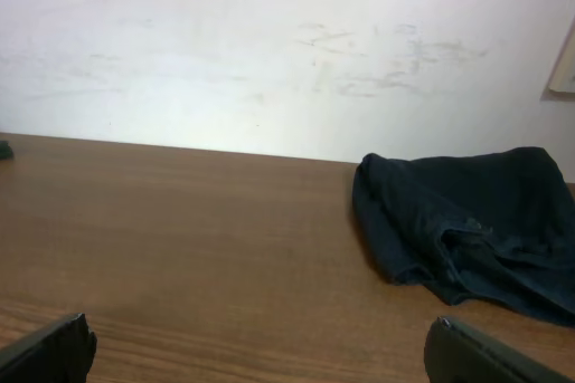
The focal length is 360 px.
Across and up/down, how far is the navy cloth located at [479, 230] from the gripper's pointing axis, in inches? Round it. Go 8 inches to the right and 4 inches down.
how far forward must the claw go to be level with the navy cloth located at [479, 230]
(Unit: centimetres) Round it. Roughly 24 centimetres ahead of the tips.
